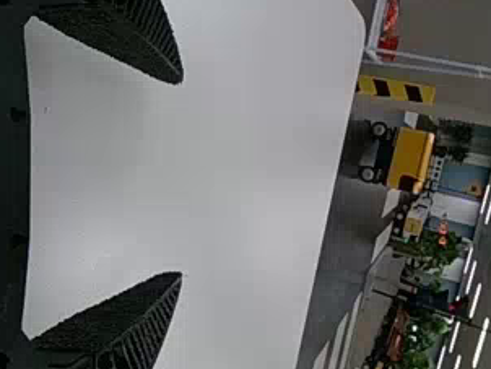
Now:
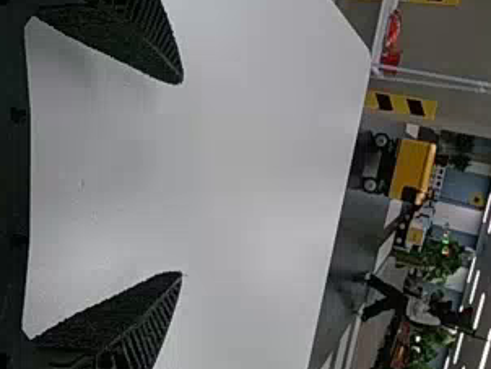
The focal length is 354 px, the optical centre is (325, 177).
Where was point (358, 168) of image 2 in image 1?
[355, 156]
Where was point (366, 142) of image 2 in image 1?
[363, 131]
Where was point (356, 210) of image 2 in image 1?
[354, 199]
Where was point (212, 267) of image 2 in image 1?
[197, 226]
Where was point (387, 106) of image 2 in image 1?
[385, 92]
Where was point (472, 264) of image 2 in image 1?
[469, 254]
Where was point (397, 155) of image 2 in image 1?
[395, 144]
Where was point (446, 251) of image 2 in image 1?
[443, 241]
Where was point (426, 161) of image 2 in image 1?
[424, 151]
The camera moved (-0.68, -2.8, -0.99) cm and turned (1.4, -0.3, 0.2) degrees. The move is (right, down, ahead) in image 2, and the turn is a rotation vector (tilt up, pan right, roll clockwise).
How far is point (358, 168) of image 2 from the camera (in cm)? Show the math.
In image 1: (355, 156)
Lens distortion: small
Corrected for the turn = (355, 156) rotated by (-1.4, 0.3, -0.2) degrees = (357, 165)
Parallax in y = 165 - 168 = -3 px, too small to triangulate
Depth ≈ 396.4 cm
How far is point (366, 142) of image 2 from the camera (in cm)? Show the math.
In image 1: (363, 131)
Lens distortion: small
Corrected for the turn = (363, 131) rotated by (-1.4, 0.3, -0.2) degrees = (365, 140)
Parallax in y = 140 - 142 = -2 px, too small to triangulate
Depth ≈ 405.9 cm
